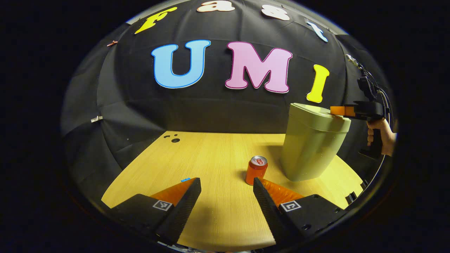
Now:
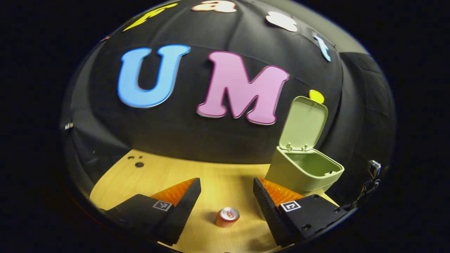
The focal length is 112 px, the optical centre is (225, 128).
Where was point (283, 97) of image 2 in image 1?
[292, 70]
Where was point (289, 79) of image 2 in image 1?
[293, 57]
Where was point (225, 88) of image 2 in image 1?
[244, 66]
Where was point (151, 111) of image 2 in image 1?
[186, 90]
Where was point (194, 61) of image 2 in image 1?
[216, 50]
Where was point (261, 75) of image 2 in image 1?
[270, 55]
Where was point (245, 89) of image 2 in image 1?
[259, 66]
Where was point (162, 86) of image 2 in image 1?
[194, 70]
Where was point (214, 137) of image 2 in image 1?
[241, 106]
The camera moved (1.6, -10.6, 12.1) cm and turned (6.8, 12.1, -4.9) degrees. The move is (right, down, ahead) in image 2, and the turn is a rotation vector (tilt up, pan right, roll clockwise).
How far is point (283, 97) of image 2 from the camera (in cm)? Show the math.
Match in image 1: (292, 70)
Lens distortion: too large to triangulate
Depth by eye ≈ 43.6 cm
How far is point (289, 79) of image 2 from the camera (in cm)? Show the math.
Match in image 1: (293, 57)
Lens distortion: too large to triangulate
Depth by eye ≈ 40.4 cm
